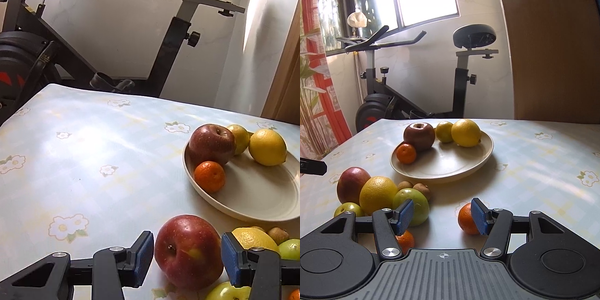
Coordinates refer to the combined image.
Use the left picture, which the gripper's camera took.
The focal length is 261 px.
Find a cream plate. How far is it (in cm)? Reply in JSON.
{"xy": [274, 198], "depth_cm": 34.7}
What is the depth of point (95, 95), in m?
0.496
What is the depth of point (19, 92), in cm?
77.0
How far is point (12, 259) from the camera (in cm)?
20.8
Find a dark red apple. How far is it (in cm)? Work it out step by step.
Location: (212, 144)
Endpoints: (188, 146), (234, 144)
Size in pixels = √((234 − 188)² + (146 − 144)²) = 46 px
True size ≈ 6.3 cm
Depth = focal length × true size / size in pixels = 261 × 6.3 / 46 = 35.7 cm
